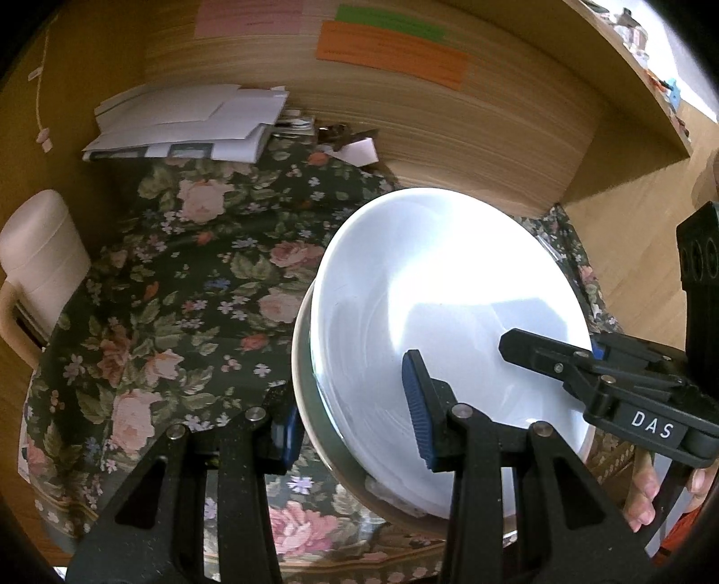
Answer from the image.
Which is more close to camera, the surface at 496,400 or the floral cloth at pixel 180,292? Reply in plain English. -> Of the surface at 496,400 and the floral cloth at pixel 180,292, the shallower in depth is the surface at 496,400.
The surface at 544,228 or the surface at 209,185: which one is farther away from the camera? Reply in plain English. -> Out of the surface at 544,228 and the surface at 209,185, the one further from the camera is the surface at 544,228.
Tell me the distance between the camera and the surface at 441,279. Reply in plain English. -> From the lens, the surface at 441,279 is about 14.8 cm away.
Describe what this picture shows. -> Black grippers, one marked DAS and held by a hand, are around a shiny white bowl stacked in other dishware on a dark floral cloth, with papers and a pale container nearby and wooden panels behind.
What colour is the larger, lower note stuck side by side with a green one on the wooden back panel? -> Orange
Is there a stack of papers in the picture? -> Yes, there is a stack of papers near the back on the left.
